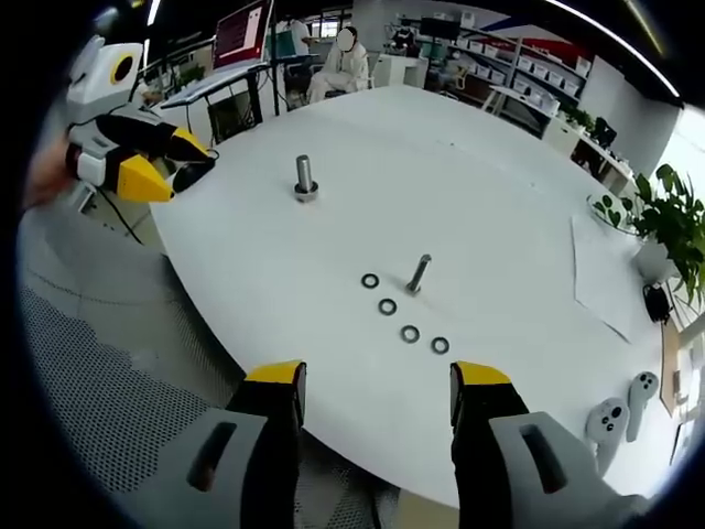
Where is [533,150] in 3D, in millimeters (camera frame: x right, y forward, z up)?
(573, 589, 390)

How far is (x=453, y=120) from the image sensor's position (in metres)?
0.617

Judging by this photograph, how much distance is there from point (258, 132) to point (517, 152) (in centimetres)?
73.4

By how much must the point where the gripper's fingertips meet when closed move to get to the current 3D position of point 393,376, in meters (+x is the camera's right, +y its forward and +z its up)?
(0.012, 0.068, -0.049)

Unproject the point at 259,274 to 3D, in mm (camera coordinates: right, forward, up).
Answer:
(-127, 250, -14)

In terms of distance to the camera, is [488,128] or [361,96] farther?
[361,96]

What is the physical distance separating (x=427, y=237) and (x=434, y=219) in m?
0.038

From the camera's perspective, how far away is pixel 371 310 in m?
0.234

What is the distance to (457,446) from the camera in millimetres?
60

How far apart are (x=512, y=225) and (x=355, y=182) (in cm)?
27.1

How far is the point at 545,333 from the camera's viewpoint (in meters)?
0.221

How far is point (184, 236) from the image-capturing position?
0.278m

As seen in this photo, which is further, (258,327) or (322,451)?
(258,327)

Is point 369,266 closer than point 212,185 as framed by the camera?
Yes

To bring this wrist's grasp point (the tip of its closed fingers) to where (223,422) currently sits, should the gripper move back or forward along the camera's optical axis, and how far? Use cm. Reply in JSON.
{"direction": "back", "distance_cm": 7.7}

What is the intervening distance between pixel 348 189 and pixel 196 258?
9.85 inches

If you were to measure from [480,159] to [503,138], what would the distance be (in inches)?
11.26

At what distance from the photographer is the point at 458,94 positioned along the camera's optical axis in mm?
3710

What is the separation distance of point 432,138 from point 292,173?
0.347 metres

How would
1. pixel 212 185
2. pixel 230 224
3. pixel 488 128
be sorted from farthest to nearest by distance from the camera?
pixel 488 128, pixel 212 185, pixel 230 224

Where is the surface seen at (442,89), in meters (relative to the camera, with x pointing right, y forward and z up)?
(1.425, 3.440, 3.358)

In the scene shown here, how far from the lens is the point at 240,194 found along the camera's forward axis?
335mm

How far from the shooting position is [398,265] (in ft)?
0.883

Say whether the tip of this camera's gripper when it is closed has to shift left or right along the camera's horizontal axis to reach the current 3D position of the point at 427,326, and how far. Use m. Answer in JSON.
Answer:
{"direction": "right", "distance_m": 0.049}

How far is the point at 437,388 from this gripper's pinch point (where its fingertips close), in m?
0.103

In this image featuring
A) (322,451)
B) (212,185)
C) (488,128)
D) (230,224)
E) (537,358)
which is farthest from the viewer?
(488,128)

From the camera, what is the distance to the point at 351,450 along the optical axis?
0.152 metres
